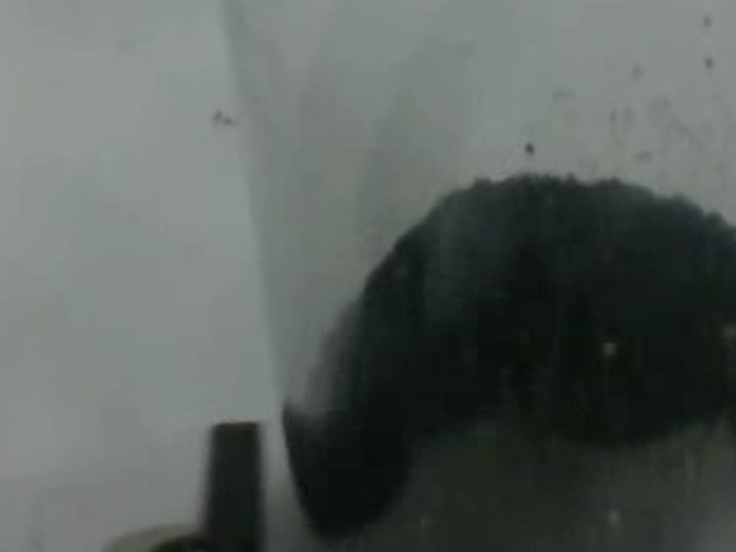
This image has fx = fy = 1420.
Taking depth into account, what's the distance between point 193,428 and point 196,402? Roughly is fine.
5 millimeters.
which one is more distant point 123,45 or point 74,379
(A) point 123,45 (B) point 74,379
(A)
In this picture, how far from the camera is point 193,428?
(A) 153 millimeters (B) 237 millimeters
(B)
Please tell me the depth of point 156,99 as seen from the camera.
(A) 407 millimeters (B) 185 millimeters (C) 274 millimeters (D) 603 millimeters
(C)
